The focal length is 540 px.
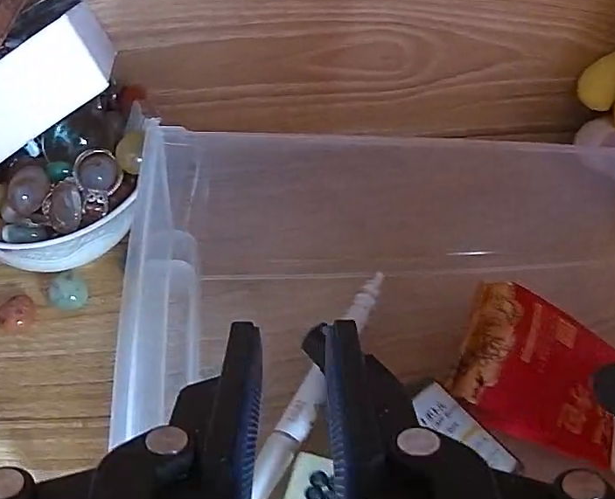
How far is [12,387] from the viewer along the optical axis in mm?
203

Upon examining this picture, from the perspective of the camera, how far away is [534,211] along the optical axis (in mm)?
262

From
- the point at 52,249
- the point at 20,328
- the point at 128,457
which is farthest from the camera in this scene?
the point at 20,328

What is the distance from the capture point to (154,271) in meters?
0.171

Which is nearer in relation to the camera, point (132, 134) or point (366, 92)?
point (132, 134)

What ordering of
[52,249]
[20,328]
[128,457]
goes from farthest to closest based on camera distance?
[20,328] → [52,249] → [128,457]

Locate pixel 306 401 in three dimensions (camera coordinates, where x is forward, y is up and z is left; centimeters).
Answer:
(20.4, -5.9, 0.0)

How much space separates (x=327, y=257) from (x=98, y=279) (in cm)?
11.2

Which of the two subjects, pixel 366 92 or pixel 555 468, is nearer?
pixel 555 468

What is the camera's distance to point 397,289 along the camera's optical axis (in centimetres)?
25.9

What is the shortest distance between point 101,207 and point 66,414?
0.288ft

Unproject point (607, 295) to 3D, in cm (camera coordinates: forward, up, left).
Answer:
(27.0, -2.9, -16.9)

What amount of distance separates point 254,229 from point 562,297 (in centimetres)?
16.7

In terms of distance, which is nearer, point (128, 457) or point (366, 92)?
point (128, 457)

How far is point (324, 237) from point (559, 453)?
14.9 cm

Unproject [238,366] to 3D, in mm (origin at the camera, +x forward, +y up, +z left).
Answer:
(101, -22, 13)

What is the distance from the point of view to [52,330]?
0.733 feet

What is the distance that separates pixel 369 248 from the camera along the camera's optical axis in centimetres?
26.6

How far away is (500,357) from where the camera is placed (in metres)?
0.199

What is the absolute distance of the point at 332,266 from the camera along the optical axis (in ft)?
0.862

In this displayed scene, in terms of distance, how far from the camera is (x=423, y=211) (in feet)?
0.828

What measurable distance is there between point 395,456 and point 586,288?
0.242 meters

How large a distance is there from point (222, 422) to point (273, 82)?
23.5 centimetres
